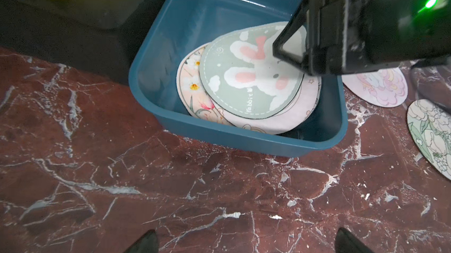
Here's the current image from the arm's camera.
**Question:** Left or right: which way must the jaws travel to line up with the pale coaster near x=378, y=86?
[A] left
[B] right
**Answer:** [B] right

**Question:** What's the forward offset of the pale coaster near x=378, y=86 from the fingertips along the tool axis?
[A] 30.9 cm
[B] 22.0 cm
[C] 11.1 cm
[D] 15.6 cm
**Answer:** [A] 30.9 cm

